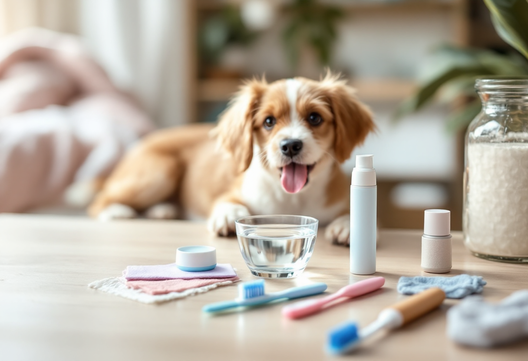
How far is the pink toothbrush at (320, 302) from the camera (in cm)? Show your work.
Opposite edges: (283, 315), (384, 280)
Physical size across the line of sight ≈ 13.5 cm
Size in the image = sqrt((384 - 283)^2 + (315 - 280)^2) = 107 px
Focal length ≈ 550 px
Distance = focal length * physical size / size in the image = 550 * 13.5 / 107 = 69.4 cm
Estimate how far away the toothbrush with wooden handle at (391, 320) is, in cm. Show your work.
Opposite edges: (326, 347), (443, 291)
Physical size across the line of sight ≈ 14.4 cm
Size in the image = sqrt((443 - 326)^2 + (347 - 291)^2) = 130 px
Distance = focal length * physical size / size in the image = 550 * 14.4 / 130 = 60.9 cm
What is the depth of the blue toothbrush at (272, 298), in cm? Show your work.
Opposite edges: (204, 305), (326, 285)
Physical size across the line of sight ≈ 15.8 cm
Size in the image = sqrt((326 - 204)^2 + (305 - 285)^2) = 124 px
Distance = focal length * physical size / size in the image = 550 * 15.8 / 124 = 70.1 cm
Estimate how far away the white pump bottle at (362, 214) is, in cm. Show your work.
Opposite edges: (363, 155), (362, 274)
Physical size across the line of sight ≈ 18.4 cm
Size in the image = sqrt((363 - 362)^2 + (274 - 155)^2) = 119 px
Distance = focal length * physical size / size in the image = 550 * 18.4 / 119 = 85.0 cm
